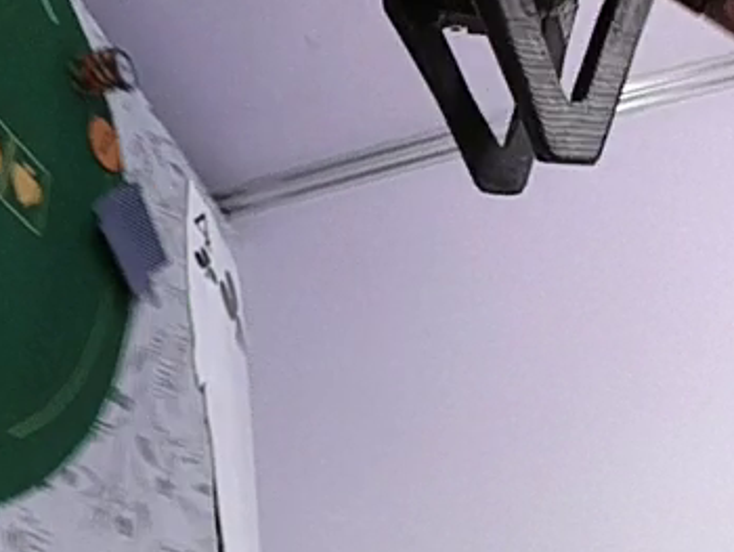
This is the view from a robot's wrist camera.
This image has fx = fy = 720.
Operator: What's the distance to point x=630, y=103 from the camera position? Reply in plain English.
Robot: The range from the camera to point x=630, y=103 is 85.0 centimetres.
Operator: From the viewpoint of this shot, is point x=617, y=34 under 40 centimetres away? True or false?
Robot: True
Operator: depth from camera for point x=282, y=412
Reply in plain English.
Robot: From the lens, point x=282, y=412 is about 75.9 centimetres away.
Operator: Estimate the true distance between point x=315, y=61 and point x=282, y=412. Reply in plain English.
Robot: Straight-line distance, point x=315, y=61 to point x=282, y=412: 38.9 centimetres.
